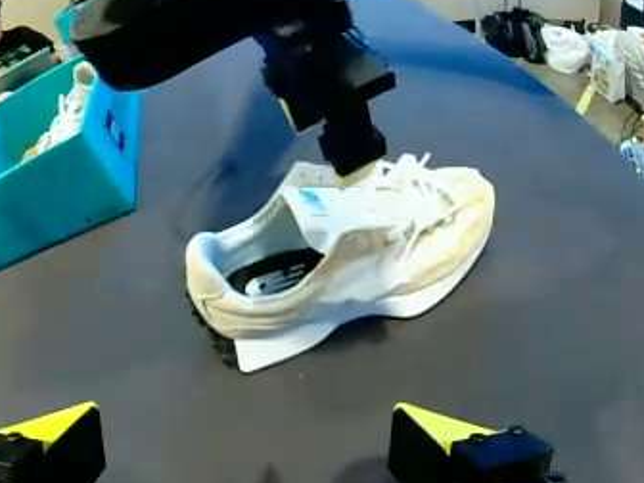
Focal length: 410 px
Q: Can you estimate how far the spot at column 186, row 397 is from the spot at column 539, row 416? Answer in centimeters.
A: 30.3 centimeters
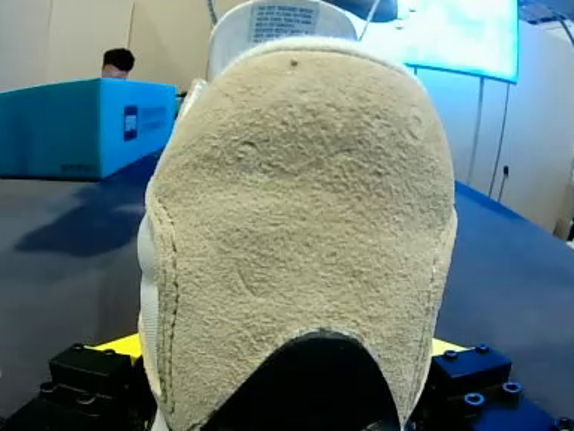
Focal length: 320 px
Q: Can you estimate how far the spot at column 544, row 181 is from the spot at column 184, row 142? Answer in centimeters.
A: 294.5 centimeters
